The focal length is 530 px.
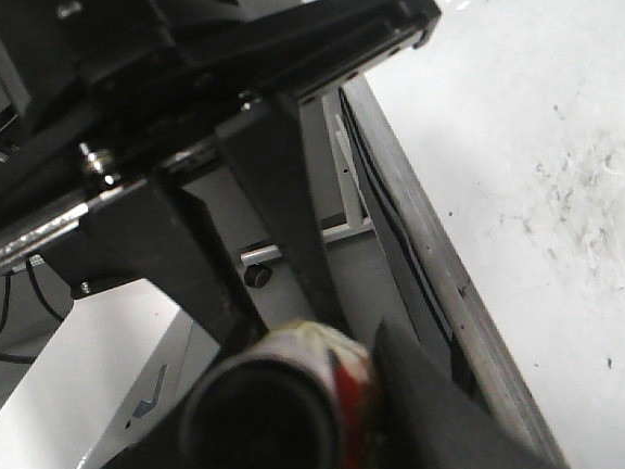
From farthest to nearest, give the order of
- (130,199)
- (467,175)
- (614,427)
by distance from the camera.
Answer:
1. (467,175)
2. (614,427)
3. (130,199)

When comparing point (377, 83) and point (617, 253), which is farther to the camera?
point (377, 83)

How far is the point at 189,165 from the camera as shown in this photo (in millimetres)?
150

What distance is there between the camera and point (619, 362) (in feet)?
0.65

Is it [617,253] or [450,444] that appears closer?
[450,444]

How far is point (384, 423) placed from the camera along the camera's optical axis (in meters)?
0.08

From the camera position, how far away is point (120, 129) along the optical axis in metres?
0.13

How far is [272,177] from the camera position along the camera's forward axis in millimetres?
129

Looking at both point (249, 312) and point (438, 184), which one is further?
point (438, 184)

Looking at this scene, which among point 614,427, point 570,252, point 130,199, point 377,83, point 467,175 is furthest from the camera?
point 377,83

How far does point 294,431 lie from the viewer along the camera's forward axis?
0.07m

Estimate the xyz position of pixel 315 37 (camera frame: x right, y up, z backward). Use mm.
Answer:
(1, 51, -137)

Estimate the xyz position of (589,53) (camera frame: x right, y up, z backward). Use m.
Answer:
(0.122, 0.079, -0.233)

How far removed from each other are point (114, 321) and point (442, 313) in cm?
28.6

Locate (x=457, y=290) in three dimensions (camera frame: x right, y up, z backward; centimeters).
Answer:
(7.2, -2.8, -26.8)

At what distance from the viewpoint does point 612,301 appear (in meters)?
0.20

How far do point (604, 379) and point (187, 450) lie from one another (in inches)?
7.29

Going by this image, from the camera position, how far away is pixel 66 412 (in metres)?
0.43

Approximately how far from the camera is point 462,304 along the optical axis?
26.3 centimetres

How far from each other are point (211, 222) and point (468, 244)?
6.07 inches

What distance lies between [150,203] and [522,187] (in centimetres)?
18.5

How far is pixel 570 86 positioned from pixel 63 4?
0.21 metres

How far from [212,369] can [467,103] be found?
0.25 m
